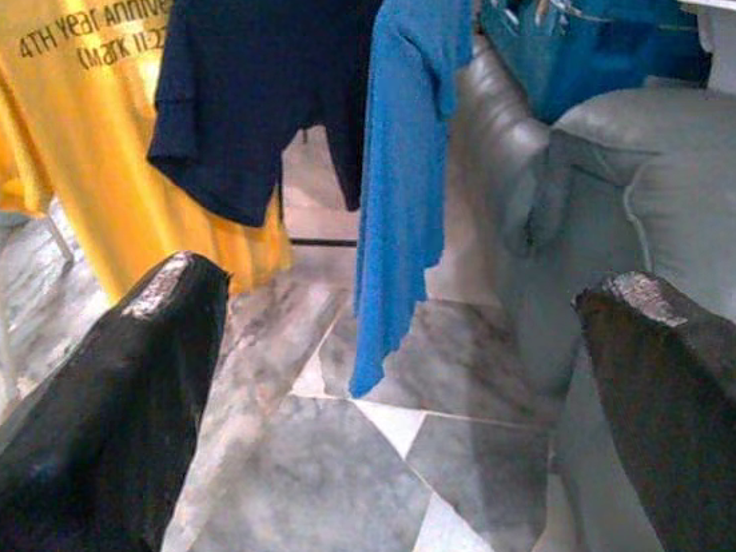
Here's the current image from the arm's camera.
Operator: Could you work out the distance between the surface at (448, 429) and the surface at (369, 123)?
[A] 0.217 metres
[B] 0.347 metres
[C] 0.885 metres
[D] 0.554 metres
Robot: [D]
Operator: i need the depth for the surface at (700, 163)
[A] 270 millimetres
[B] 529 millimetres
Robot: [B]
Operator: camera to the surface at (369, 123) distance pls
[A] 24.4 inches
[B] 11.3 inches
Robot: [A]
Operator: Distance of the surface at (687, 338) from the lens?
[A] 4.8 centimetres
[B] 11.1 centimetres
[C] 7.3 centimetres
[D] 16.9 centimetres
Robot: [C]
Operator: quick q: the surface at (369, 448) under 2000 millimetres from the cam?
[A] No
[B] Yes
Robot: [B]
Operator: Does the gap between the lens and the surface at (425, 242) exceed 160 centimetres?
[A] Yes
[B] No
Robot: [B]
